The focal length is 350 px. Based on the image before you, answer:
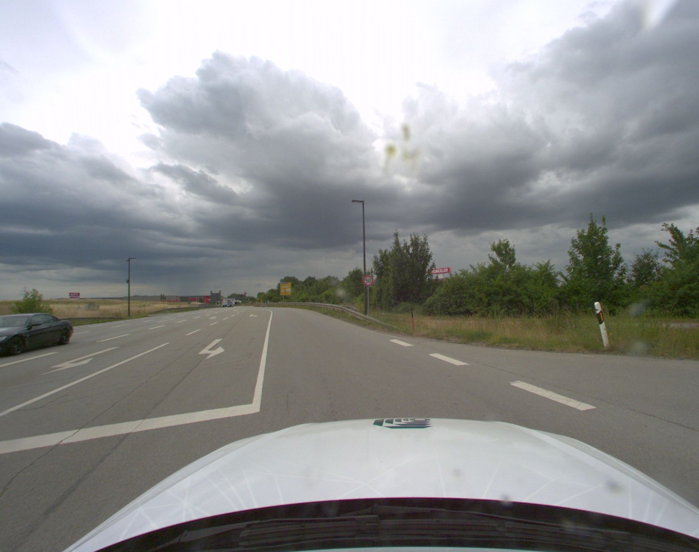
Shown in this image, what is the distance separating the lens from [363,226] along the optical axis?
67.5 feet

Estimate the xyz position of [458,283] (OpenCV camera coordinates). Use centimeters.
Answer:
(642, 42, 1945)

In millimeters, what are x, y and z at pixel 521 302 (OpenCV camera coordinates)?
(9542, 1425, 17944)

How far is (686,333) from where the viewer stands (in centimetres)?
660

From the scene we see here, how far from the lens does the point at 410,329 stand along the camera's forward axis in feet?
41.1

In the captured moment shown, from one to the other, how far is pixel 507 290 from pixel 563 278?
2.93 meters

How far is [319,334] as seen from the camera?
46.4 feet

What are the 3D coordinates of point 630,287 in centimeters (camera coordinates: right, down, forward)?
(1417, 55, 1565)

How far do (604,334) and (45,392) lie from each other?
1113 cm

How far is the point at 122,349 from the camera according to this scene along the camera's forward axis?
13100 millimetres

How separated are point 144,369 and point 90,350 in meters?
6.36

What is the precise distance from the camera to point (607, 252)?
1637cm

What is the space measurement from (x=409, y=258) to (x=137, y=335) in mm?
16844

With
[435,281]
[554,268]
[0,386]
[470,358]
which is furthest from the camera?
[435,281]

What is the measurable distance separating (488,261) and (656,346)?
1361cm

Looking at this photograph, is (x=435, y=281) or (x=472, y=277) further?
(x=435, y=281)

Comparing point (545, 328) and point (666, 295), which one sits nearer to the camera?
point (545, 328)

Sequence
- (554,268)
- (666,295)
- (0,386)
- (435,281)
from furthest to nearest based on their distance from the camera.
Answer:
(435,281) > (554,268) > (666,295) > (0,386)

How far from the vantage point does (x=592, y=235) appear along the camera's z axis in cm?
1663

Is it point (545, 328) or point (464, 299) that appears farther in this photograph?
point (464, 299)

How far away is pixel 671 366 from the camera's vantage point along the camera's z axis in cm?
517

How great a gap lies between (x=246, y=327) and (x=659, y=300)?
20.3 metres

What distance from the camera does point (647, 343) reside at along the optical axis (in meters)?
6.97
